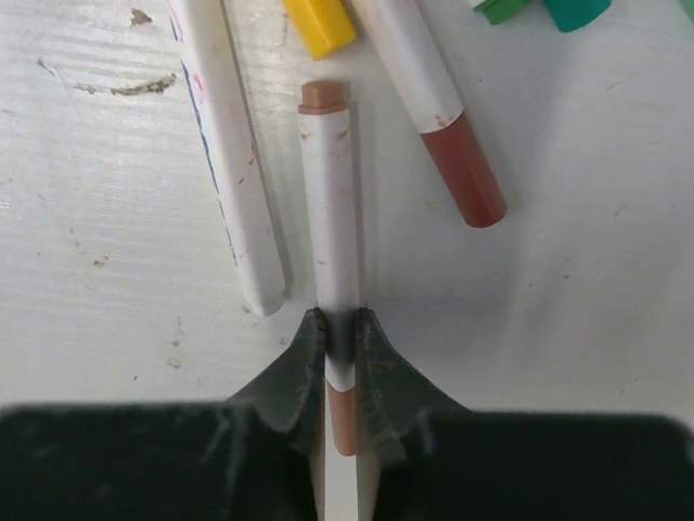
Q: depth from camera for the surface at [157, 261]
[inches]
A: 5.7 inches
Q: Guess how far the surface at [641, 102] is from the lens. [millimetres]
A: 122 millimetres
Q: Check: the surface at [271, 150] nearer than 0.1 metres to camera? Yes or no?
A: no
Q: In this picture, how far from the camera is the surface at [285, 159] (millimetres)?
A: 130 millimetres
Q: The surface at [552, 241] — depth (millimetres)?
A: 139 millimetres
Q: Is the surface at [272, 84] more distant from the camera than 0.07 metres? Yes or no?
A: yes
